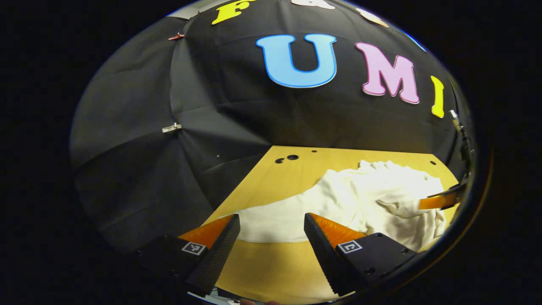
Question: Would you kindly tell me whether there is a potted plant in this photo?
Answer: No, there isn't.

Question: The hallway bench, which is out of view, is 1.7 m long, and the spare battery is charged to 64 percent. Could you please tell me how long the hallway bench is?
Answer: The hallway bench is 1.7 m long.

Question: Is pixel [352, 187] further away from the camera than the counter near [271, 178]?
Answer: nope

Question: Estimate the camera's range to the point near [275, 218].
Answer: 30.1 cm from the camera.

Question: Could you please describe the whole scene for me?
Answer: A gripper with two dark and orange fingers reaches toward a light wooden surface with a crumpled off-white cloth or garment on it. Behind it hangs a wrinkled black backdrop decorated with large colorful letters. The view is round and wide-angled, with black around the edges.

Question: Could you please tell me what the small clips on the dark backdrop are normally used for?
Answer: Clips like these are normally used to hold fabric or other thin material in place.

